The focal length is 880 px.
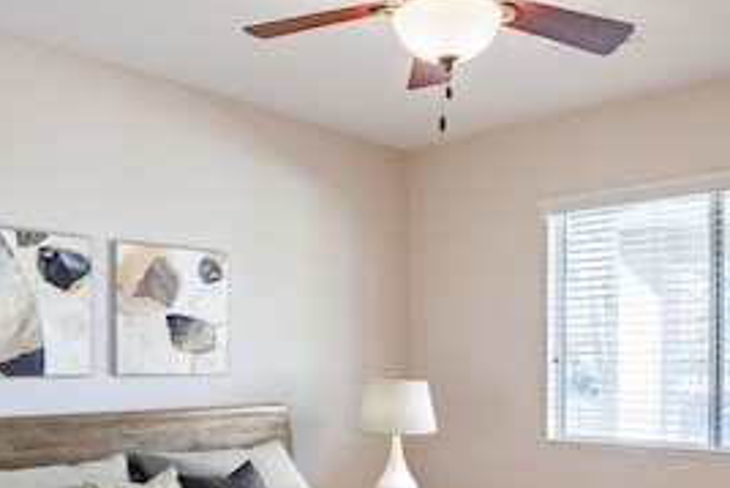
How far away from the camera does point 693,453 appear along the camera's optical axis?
3966 mm

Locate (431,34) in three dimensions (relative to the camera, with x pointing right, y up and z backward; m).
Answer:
(0.18, 0.54, -2.38)

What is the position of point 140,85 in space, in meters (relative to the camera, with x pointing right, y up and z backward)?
(-0.99, 0.69, -4.17)

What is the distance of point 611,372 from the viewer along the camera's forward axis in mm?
4366

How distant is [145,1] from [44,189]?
930 mm

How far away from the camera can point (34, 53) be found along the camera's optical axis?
151 inches

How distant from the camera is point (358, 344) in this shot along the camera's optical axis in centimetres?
502

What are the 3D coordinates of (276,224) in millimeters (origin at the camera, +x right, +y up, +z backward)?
(-449, 84, -4672)

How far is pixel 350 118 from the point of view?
4.79m

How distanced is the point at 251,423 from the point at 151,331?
678 millimetres

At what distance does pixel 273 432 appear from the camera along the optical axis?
14.5 ft

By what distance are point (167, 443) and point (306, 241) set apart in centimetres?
137

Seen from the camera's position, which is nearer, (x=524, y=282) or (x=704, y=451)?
(x=704, y=451)

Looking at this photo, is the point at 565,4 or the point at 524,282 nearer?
the point at 565,4

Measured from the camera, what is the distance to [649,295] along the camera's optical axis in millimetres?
4283

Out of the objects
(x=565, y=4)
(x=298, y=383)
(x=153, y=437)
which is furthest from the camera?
(x=298, y=383)

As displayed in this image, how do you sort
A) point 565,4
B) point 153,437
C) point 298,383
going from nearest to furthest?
point 565,4 → point 153,437 → point 298,383

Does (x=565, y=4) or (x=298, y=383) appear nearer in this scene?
(x=565, y=4)

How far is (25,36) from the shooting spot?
3776mm

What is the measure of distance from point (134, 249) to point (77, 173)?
396mm

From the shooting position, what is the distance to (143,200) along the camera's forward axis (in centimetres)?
411

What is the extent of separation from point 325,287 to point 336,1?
191cm

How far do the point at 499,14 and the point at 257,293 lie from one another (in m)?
2.46
